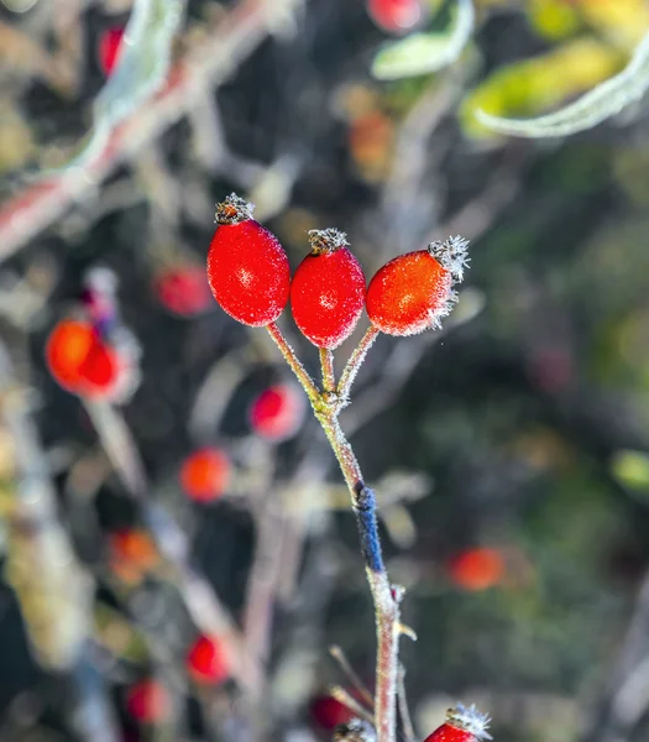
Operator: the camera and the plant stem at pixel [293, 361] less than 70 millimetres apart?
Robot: No.
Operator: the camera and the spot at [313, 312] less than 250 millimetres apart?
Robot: Yes.
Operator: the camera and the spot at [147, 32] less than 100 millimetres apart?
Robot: No.
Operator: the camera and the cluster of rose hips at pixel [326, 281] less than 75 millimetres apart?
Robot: No.
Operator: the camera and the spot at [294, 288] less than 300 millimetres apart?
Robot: Yes.
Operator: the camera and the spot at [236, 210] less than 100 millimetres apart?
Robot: No.
